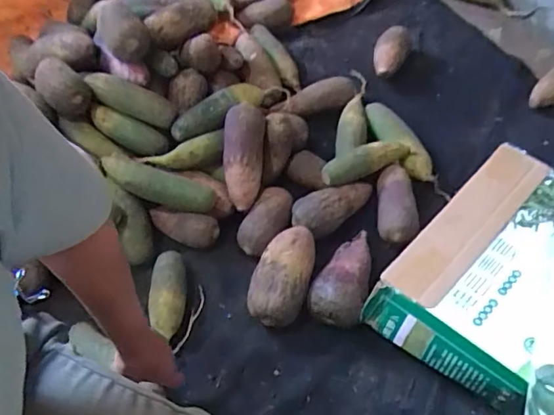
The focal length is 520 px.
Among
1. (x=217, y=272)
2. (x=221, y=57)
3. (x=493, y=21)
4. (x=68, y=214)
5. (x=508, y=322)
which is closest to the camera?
(x=68, y=214)

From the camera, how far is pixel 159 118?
0.873 m

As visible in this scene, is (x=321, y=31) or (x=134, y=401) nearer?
(x=134, y=401)

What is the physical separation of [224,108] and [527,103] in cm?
63.6

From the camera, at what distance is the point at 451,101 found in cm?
107.1

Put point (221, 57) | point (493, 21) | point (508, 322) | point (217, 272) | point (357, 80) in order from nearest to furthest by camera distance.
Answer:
1. point (508, 322)
2. point (217, 272)
3. point (221, 57)
4. point (357, 80)
5. point (493, 21)

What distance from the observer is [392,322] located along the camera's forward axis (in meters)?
0.778

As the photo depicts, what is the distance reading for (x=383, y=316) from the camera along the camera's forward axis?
2.572 feet

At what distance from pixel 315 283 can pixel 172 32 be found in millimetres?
482

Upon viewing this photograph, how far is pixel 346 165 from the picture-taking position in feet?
2.948

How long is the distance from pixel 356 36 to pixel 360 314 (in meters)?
0.681

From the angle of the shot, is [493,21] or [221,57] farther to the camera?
[493,21]

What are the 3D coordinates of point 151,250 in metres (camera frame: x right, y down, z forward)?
(-0.209, 0.071, 0.865)

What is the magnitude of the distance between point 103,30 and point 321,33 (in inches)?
19.97

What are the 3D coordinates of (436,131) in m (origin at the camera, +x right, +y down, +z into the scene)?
(0.328, -0.156, 1.074)

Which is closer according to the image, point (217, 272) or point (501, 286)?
point (501, 286)

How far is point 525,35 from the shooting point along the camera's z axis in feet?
3.852

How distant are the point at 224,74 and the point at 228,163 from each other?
22.6 centimetres

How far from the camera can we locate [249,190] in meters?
0.848

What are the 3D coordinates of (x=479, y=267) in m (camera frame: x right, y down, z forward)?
(0.305, 0.090, 0.785)

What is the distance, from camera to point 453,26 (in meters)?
1.197

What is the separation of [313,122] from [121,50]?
388 millimetres

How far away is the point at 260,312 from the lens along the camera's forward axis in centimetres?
77.5
